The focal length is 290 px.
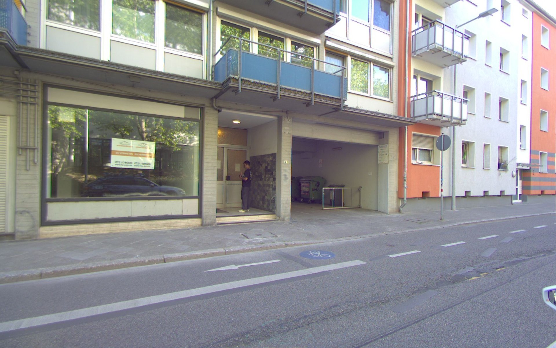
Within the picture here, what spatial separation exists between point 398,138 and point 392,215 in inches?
133

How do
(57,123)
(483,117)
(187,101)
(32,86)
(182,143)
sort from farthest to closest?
(483,117) > (57,123) > (182,143) > (187,101) > (32,86)

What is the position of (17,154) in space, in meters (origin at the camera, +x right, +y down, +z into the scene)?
(-5.64, -0.44, 6.13)

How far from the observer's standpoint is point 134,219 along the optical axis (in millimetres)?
7334

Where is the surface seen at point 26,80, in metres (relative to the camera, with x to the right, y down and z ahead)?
(-5.48, -1.99, 6.15)

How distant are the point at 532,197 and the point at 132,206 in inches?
964

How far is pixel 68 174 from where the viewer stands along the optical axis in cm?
1081

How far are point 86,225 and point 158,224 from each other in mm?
1611

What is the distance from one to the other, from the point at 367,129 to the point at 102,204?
1001 cm

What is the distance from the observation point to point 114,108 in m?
7.11

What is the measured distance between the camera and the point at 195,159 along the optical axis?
343 inches

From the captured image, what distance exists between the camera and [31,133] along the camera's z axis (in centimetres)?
623

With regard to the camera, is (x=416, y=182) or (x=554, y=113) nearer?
(x=416, y=182)

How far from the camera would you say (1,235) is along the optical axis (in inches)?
239

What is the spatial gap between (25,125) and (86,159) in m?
13.2

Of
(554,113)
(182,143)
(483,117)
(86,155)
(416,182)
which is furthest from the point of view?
(554,113)

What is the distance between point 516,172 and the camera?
62.5 feet

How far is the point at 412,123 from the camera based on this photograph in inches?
499

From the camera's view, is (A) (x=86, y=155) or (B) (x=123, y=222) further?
(A) (x=86, y=155)

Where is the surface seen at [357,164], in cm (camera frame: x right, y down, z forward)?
(375, -55, 1373)

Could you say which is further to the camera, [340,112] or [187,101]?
[340,112]

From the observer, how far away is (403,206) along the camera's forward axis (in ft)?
41.7

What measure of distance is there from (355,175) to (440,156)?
4.18m
